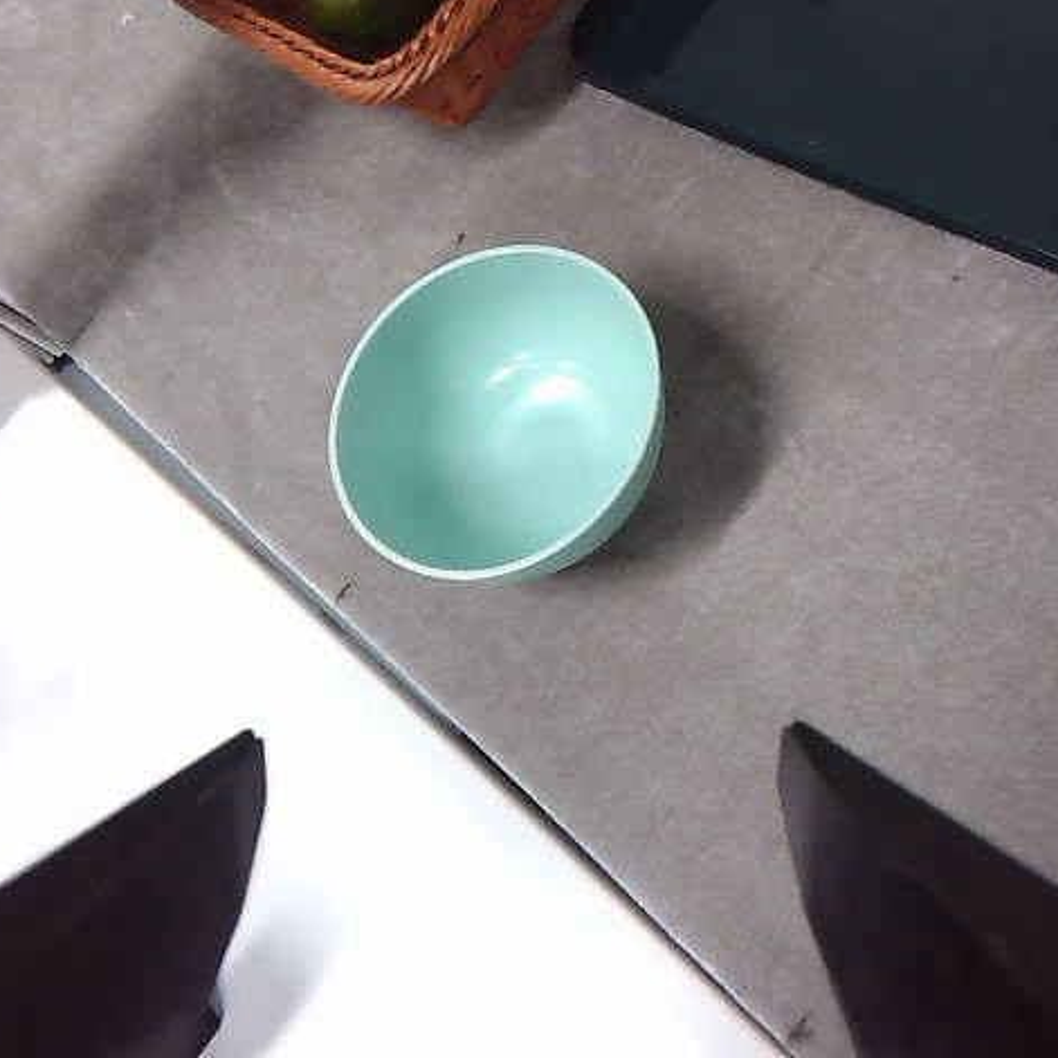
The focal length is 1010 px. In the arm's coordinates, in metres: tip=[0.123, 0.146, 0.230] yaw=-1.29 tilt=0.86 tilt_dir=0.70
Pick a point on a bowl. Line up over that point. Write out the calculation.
Bowl: pixel (497, 414)
Going straight down, the gripper lands at: (825, 870)
Error right in the image ~ -0.103 m
Error up in the image ~ 0.167 m
Image right, in the arm's axes = (cos(yaw), sin(yaw)) = (cos(-1.29), sin(-1.29)) = (0.277, -0.961)
Image up, in the arm's axes = (-sin(yaw), cos(yaw)) = (0.961, 0.277)
Move = error right * image right + error up * image up = -0.103 * (0.277, -0.961) + 0.167 * (0.961, 0.277) = (0.132, 0.145) m
Goal = tip + move = (0.123, 0.146) + (0.132, 0.145) = (0.255, 0.291) m
Length of the move = sqrt(0.132**2 + 0.145**2) = 0.196 m
Lined up before the move (within 0.02 m)? 0.196 >= 0.02, so no
